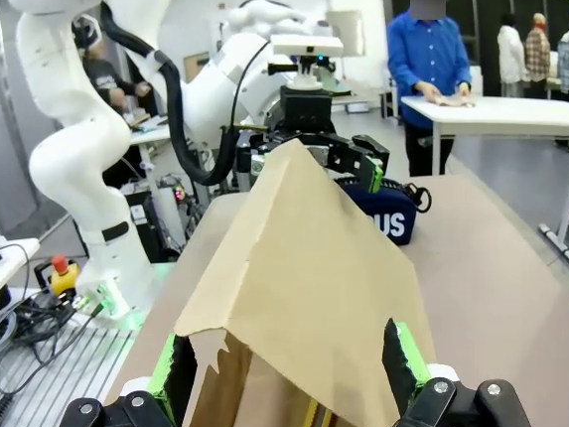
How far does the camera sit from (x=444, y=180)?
0.775 meters

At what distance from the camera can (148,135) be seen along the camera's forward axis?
2.095 m

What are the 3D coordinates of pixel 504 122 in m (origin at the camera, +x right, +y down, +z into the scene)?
(0.926, -0.389, 1.292)

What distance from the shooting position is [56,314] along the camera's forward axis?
0.673 m

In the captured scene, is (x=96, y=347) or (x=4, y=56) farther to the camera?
(x=4, y=56)

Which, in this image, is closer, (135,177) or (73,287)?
(73,287)

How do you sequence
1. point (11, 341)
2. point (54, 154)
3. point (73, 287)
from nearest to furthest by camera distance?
point (54, 154) < point (11, 341) < point (73, 287)

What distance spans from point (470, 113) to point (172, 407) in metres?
1.605

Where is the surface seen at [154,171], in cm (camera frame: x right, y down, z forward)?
(-79.8, -26.3, 211.7)

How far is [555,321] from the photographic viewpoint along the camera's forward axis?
347 mm

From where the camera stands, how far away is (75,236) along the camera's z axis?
2.809 metres

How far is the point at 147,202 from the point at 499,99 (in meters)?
2.088

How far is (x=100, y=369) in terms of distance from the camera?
1.826 ft

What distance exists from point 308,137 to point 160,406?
313 millimetres

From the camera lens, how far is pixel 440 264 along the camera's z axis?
19.61 inches

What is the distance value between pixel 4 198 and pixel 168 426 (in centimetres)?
357.2

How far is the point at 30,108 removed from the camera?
9.374ft
